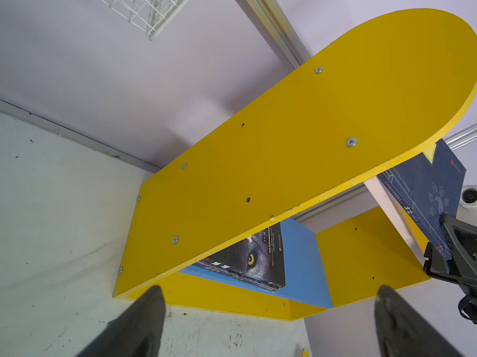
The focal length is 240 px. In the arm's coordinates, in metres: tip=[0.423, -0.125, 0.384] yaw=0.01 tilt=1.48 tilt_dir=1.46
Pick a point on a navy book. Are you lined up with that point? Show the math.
Navy book: at (424, 182)
Spot straight below the gripper: below the picture
Error right in the picture ≈ 0.194 m
Error up in the picture ≈ 0.184 m
Picture right, in the arm's axes = (cos(yaw), sin(yaw)) = (cos(0.01), sin(0.01)) = (1.000, 0.010)
Picture up, in the arm's axes = (-sin(yaw), cos(yaw)) = (-0.010, 1.000)
Move = error right × picture right + error up × picture up = 0.194 × (1.000, 0.010) + 0.184 × (-0.010, 1.000) = (0.192, 0.186) m
New position = tip + move = (0.423, -0.125) + (0.192, 0.186) = (0.615, 0.061) m
Distance to move = √(0.192² + 0.186²) = 0.267 m
Lined up (within 0.02 m)? 0.267 ≥ 0.02, so no
